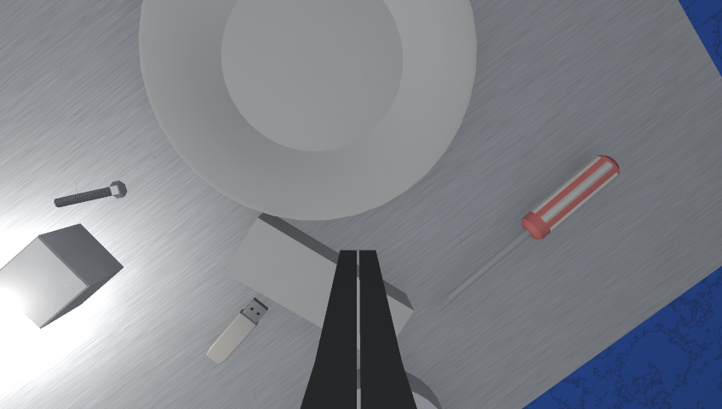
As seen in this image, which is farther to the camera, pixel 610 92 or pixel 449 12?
pixel 610 92

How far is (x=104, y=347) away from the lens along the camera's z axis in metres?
0.276

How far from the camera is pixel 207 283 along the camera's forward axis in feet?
0.899

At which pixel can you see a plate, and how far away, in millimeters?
(309, 95), 258 millimeters

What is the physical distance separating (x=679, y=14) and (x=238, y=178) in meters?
0.307

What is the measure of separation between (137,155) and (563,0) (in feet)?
0.958

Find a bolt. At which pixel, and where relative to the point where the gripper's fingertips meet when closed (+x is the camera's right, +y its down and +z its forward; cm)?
[112, 190], offset (-15.4, -3.3, 8.9)

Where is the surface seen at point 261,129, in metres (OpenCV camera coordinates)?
(-0.063, -0.048, 0.259)

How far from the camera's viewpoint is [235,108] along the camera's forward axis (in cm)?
25.6

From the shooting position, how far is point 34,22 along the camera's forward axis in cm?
24.7

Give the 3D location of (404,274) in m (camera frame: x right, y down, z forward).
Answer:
(0.030, 0.049, 0.281)

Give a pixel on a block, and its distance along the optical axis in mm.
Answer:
(299, 272), 245 mm

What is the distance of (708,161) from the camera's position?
0.283 metres

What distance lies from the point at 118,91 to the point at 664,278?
0.392 meters

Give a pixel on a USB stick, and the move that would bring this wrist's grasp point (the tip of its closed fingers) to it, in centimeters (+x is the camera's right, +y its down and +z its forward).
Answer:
[236, 331], offset (-8.2, 6.1, 10.7)

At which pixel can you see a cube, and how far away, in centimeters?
(57, 273), 22.9 centimeters

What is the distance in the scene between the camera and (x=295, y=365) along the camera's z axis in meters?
0.285

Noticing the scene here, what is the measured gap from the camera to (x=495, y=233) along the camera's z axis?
281 millimetres

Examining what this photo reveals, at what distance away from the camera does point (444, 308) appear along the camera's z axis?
286mm

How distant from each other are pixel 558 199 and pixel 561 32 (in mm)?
109

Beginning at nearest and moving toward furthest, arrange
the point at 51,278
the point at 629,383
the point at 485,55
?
1. the point at 51,278
2. the point at 485,55
3. the point at 629,383

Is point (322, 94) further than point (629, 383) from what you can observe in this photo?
No
